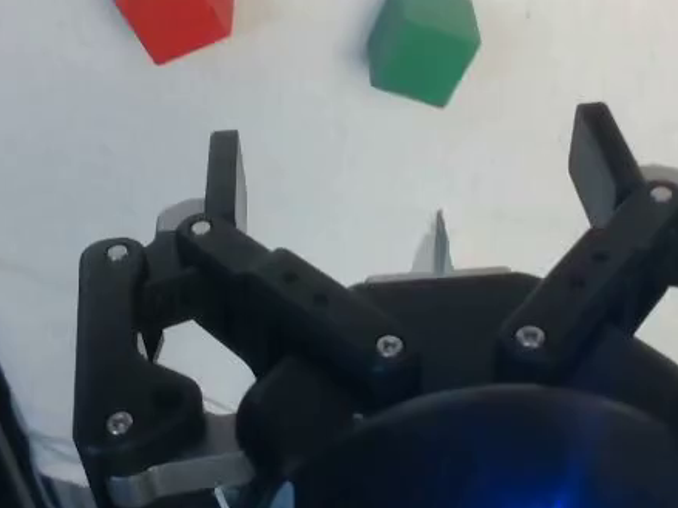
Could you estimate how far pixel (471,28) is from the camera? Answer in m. 0.551
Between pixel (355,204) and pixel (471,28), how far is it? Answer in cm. 18.7
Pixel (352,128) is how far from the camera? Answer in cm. 65.0
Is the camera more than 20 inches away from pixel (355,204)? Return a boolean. True
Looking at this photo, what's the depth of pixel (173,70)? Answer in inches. 24.1
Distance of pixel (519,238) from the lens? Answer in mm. 730
